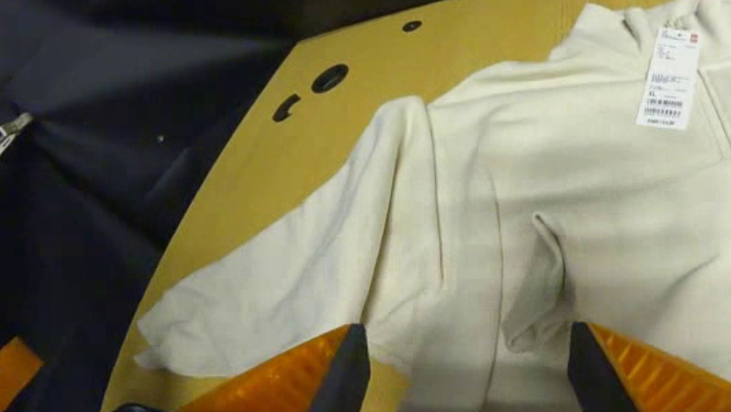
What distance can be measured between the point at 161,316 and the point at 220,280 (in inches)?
2.99

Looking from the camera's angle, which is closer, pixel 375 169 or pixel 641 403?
pixel 641 403

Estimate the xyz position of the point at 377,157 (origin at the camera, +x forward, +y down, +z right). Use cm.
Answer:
(34.2, -4.3, 0.9)

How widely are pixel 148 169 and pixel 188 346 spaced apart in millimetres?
470

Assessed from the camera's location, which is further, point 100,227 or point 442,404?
point 100,227

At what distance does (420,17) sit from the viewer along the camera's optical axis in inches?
19.89

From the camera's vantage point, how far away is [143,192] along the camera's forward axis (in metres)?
0.727

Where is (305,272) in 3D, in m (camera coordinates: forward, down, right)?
(0.332, 0.058, -0.047)

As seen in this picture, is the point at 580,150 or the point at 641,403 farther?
the point at 580,150

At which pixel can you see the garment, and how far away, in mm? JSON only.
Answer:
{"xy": [621, 191], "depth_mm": 236}

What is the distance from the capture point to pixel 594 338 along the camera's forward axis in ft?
0.414

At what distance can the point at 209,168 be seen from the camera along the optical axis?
28.86 inches

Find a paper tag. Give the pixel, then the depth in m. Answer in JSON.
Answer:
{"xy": [669, 78], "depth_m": 0.253}

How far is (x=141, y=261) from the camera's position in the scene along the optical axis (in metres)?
0.762

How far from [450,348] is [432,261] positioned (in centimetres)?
7.5

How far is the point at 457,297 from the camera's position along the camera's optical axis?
262 mm

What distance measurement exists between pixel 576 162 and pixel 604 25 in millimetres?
172

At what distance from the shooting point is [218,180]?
508mm

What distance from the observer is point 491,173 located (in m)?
0.302
